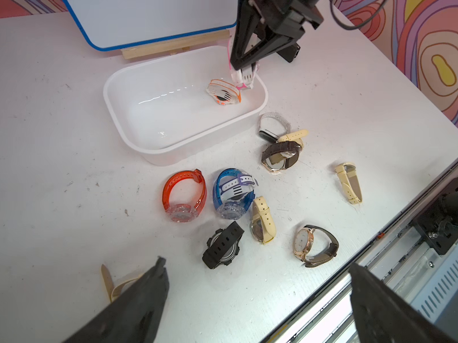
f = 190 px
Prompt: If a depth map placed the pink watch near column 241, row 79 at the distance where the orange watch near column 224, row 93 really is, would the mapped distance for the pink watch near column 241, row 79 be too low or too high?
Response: too high

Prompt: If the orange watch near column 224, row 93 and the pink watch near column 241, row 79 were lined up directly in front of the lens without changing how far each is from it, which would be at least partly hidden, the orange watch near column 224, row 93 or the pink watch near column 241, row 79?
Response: the orange watch

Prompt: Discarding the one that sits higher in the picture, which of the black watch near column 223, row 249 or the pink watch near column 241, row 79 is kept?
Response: the black watch

